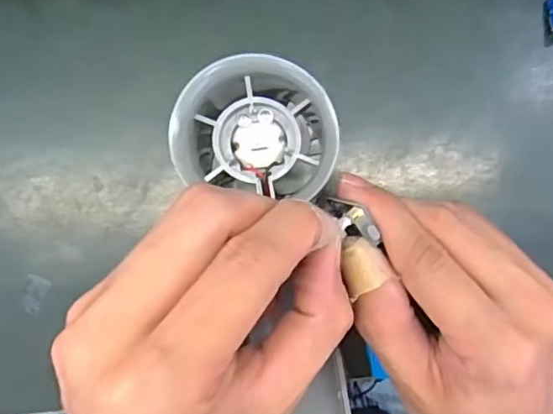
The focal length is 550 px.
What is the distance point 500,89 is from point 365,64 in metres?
0.065

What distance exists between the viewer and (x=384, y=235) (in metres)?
0.185

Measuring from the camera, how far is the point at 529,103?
242mm

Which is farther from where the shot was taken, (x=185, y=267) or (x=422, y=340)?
(x=422, y=340)

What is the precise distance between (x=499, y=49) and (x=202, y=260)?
177 millimetres

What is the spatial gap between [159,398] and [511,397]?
11.3 centimetres

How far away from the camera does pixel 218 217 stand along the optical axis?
0.522ft

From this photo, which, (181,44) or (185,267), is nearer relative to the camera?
(185,267)

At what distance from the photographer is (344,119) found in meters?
0.252

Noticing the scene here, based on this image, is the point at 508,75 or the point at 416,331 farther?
the point at 508,75

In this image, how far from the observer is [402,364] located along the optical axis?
7.48 inches

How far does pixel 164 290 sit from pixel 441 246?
0.093 metres

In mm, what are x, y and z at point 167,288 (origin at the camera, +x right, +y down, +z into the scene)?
(-28, 22, 153)

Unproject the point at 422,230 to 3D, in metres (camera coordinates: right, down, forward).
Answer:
(0.052, 0.008, 0.188)

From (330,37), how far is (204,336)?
0.529ft

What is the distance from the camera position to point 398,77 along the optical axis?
9.85 inches

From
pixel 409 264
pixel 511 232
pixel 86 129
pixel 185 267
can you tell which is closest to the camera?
pixel 185 267

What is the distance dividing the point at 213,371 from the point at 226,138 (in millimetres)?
91

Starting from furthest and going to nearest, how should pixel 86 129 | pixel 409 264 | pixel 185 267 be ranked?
pixel 86 129, pixel 409 264, pixel 185 267

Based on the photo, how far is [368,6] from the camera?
25.0cm

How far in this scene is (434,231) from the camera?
0.186m

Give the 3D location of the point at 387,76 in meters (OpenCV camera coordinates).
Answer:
(0.052, -0.061, 0.251)

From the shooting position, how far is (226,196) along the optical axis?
0.537 feet
